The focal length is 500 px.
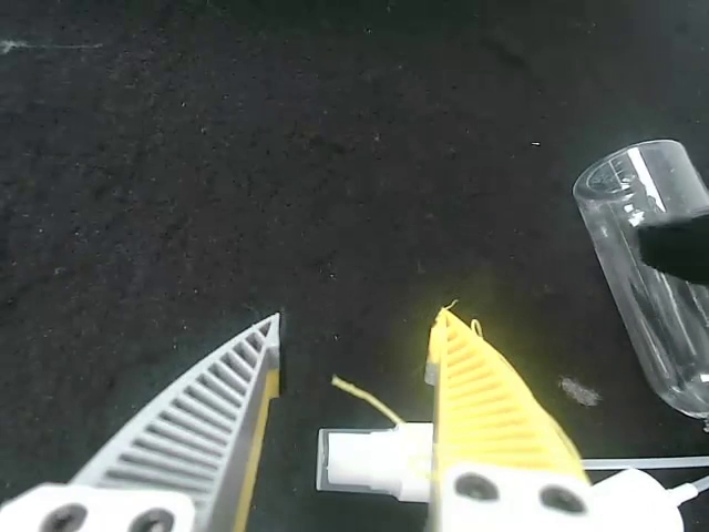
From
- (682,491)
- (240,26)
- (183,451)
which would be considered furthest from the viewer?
(240,26)

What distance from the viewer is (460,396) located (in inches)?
4.06

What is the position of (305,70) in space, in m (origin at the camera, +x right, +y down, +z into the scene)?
(-0.016, -0.084, 0.227)

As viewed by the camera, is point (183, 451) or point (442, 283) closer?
point (183, 451)

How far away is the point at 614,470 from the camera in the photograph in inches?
6.63

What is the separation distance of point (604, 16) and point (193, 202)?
239 millimetres

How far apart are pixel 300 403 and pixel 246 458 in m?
0.069

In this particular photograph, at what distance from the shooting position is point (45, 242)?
17.7cm

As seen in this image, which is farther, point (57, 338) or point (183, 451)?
point (57, 338)

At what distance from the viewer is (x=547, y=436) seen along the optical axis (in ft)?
0.296

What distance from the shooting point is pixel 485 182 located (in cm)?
21.3

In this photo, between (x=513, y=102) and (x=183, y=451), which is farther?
(x=513, y=102)

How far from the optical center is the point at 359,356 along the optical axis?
0.175 meters

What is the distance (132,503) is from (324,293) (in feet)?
0.384

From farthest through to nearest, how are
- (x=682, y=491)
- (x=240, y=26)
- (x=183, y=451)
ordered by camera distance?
(x=240, y=26)
(x=682, y=491)
(x=183, y=451)

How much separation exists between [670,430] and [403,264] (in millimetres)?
110

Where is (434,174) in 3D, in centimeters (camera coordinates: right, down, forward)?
(3.9, -3.5, 21.2)

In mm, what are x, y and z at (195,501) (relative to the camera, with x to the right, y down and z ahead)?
(-22, 37, 77)

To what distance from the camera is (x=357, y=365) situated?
173 mm

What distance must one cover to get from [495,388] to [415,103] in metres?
0.156

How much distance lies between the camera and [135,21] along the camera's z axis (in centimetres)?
22.5

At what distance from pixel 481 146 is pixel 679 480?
0.144 metres

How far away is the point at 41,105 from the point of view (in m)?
0.200
